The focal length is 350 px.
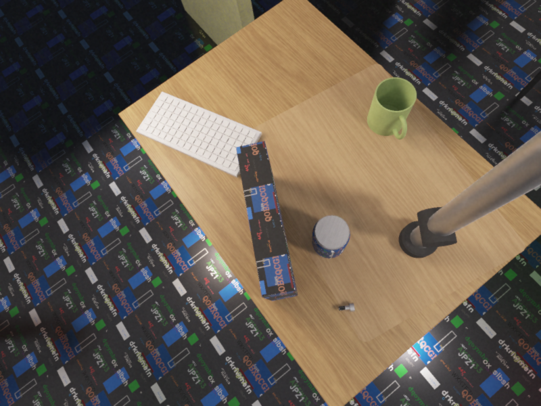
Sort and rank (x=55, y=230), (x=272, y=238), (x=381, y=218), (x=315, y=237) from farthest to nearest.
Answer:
1. (x=55, y=230)
2. (x=381, y=218)
3. (x=315, y=237)
4. (x=272, y=238)

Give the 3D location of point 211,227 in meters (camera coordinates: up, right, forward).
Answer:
(-0.056, -0.139, 0.826)

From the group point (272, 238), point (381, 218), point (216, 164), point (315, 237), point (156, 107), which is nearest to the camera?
point (272, 238)

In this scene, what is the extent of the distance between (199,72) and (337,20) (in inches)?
56.16

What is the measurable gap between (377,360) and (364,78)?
66.5 centimetres

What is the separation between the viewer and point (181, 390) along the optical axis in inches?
60.64

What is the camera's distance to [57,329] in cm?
167.4

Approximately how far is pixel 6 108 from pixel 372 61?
2197 mm

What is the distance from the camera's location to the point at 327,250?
0.695 metres

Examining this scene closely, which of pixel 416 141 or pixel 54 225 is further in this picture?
pixel 54 225

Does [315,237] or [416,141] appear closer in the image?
[315,237]

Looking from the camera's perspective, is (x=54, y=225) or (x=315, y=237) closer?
(x=315, y=237)

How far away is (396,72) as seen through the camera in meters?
1.913

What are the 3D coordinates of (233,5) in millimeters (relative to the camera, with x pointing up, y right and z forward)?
(835, -156, 1485)

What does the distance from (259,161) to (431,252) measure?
0.403 metres

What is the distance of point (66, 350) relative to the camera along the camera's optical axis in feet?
5.380

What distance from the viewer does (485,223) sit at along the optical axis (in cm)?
76.6

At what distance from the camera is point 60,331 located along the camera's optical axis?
5.479ft

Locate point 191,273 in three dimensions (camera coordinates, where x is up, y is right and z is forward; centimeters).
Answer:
(-33.7, -38.2, 169.3)

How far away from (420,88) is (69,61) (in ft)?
6.779

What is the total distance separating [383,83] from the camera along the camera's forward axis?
2.567 feet

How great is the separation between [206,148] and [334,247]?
40.7 cm

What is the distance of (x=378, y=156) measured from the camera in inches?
32.96
